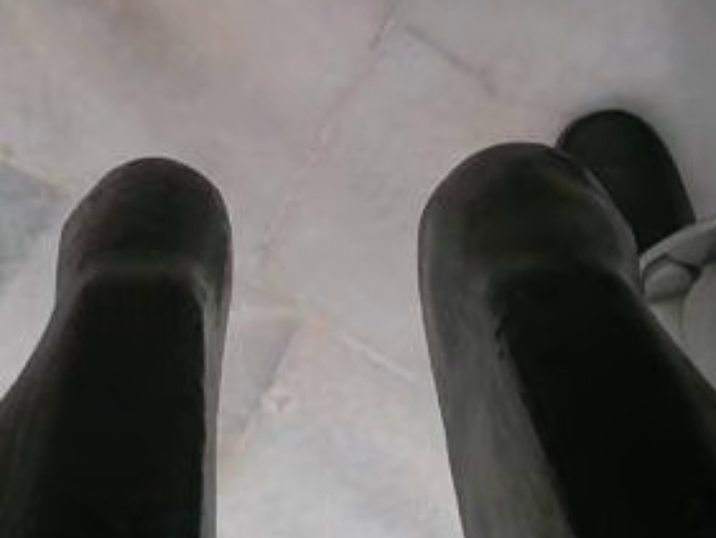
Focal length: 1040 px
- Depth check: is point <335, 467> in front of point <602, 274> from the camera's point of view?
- No.
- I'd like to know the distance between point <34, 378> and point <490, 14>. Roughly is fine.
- ~21 inches.
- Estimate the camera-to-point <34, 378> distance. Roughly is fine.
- ~4 inches.
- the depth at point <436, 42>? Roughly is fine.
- ~24 inches.
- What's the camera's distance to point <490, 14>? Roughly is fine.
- ~24 inches.
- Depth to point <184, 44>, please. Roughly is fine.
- ~24 inches.
